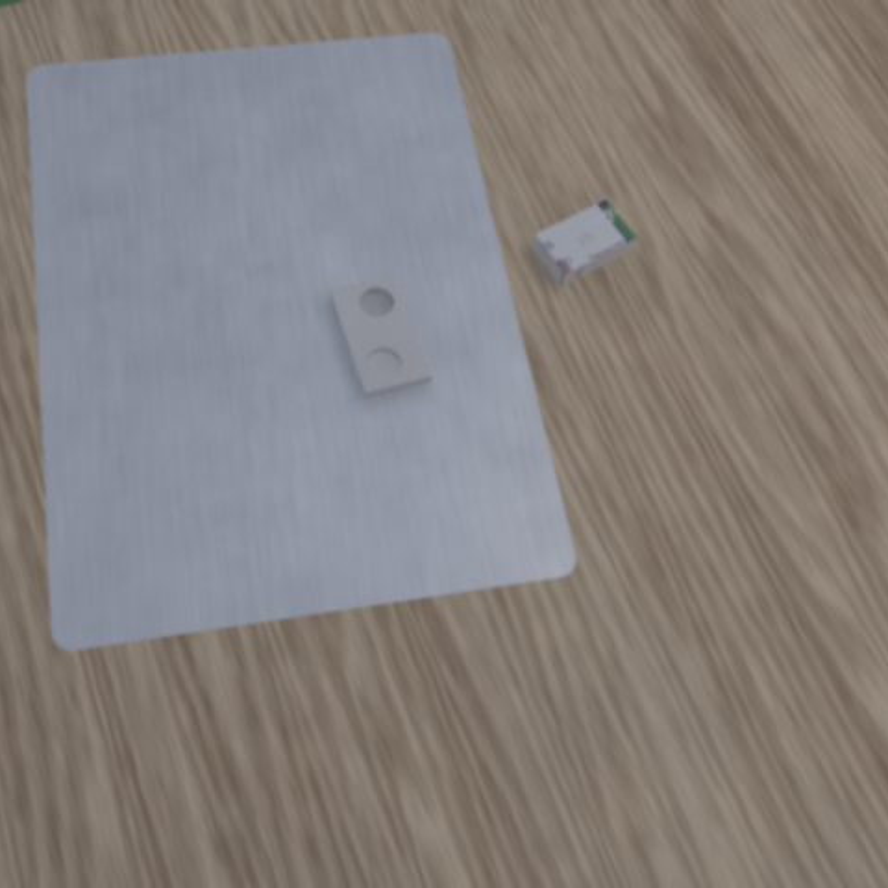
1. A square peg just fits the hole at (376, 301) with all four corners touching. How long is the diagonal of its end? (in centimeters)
2.1 cm
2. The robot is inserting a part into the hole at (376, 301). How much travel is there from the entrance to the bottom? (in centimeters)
0.6 cm
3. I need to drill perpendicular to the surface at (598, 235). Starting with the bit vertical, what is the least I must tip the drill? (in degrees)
0 degrees
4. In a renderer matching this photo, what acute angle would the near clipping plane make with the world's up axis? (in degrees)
65 degrees
